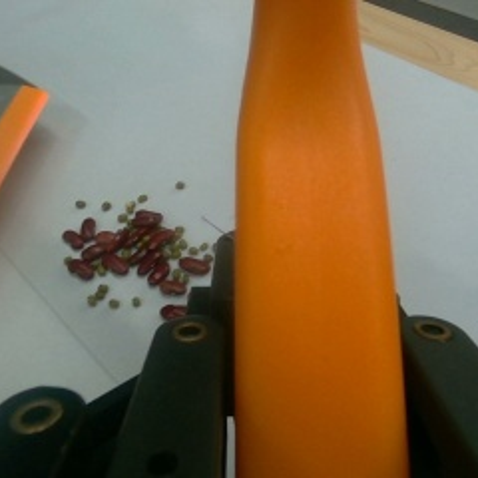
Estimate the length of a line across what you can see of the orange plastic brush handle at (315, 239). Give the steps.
Actual size ≈ 2.6 cm
Opposite edges: (238, 239), (389, 239)
Size in pixels = 389 - 238 = 151 px
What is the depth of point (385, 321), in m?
0.07
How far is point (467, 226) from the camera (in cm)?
23.6
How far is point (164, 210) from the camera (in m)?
0.25
